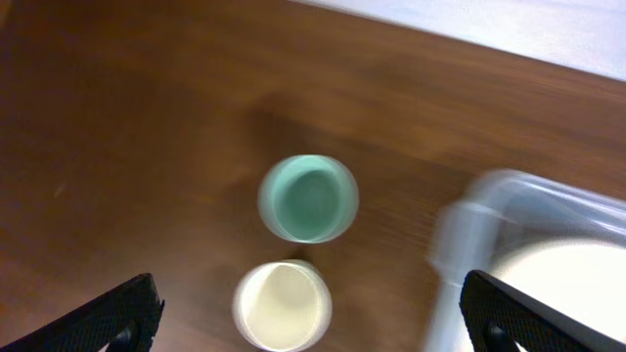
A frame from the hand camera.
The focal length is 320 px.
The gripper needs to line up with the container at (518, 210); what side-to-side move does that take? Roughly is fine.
Lining my fingers up with the container at (518, 210) takes a sideways move of 9 inches to the right.
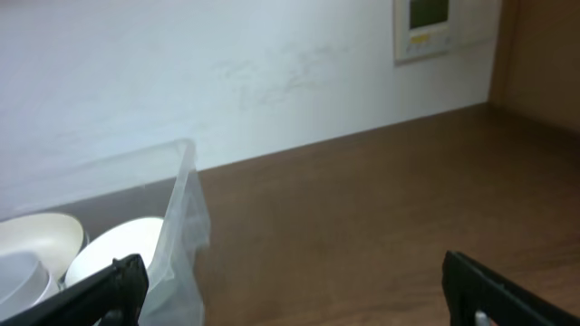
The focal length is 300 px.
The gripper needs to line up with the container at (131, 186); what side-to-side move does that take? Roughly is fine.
Lining my fingers up with the container at (131, 186) takes a sideways move of 9 inches to the left.
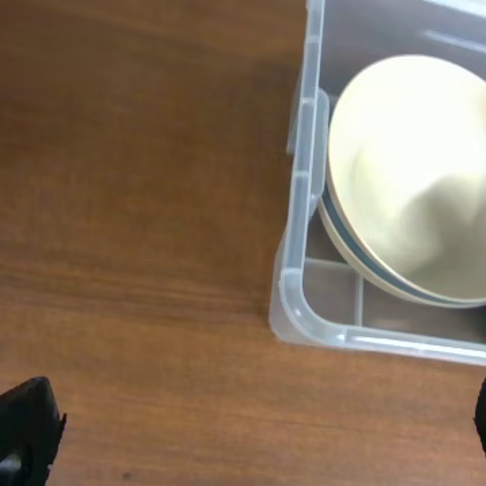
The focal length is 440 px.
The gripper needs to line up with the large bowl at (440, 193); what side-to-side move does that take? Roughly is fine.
Lining my fingers up with the large bowl at (440, 193) takes a sideways move of 6 inches to the right.
